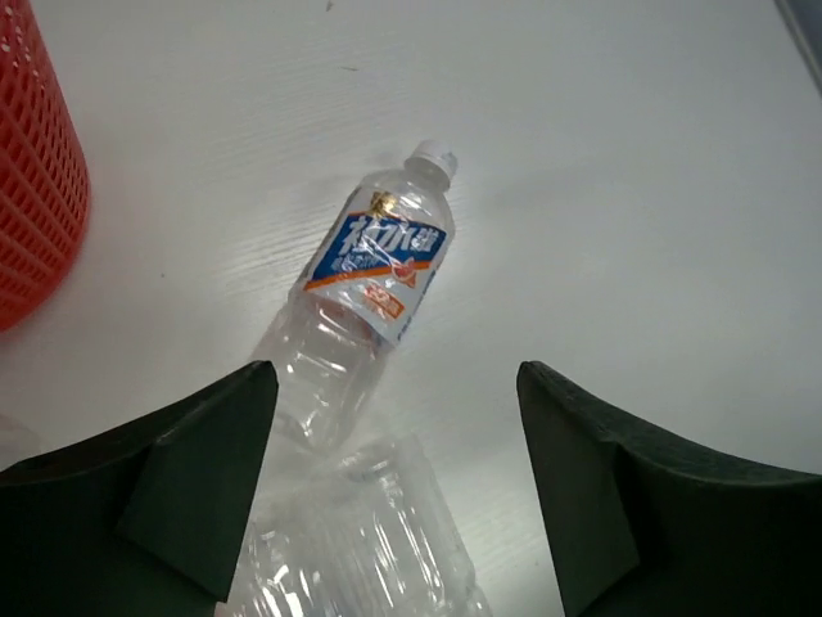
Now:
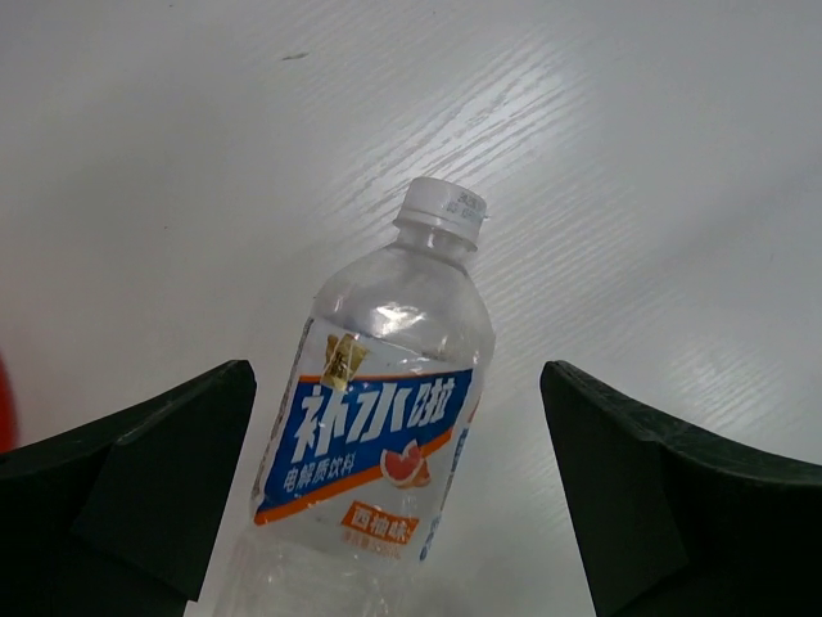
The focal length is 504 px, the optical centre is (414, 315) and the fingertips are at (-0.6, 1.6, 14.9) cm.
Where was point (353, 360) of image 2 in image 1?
[387, 205]
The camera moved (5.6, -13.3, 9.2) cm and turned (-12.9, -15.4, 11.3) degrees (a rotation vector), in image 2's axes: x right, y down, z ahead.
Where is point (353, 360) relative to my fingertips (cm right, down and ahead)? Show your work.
Same point in image 1: (387, 205)
Lens distortion: small
Corrected for the turn = (387, 205) rotated by (12.9, 15.4, -11.3) degrees = (492, 69)
Shift in y = 69 - 360 = -291 px
Pixels from centre = 69 - 315 = -246 px
Depth = (focal length · move down - pixels from centre · move ahead) / shift = (504 · (-13.3) - (-246) · 9.2) / (-291) = (-6703.2 - (-2263.2)) / (-291) = -4440 / (-291) = 15.3 cm
Right of the camera = (x - centre x) · depth / focal length = (353 - 414) · 15.3 / 504 = -1.9 cm
Down from the camera = (y - centre y) · depth / focal length = (360 - 315) · 15.3 / 504 = 1.4 cm
Offset = (right, down, depth) - fingertips = (-1.9, 1.4, 15.3) - (-0.6, 1.6, 14.9) = (-1.3, -0.2, 0.4) cm
Would closing now pinch that exact spot? yes
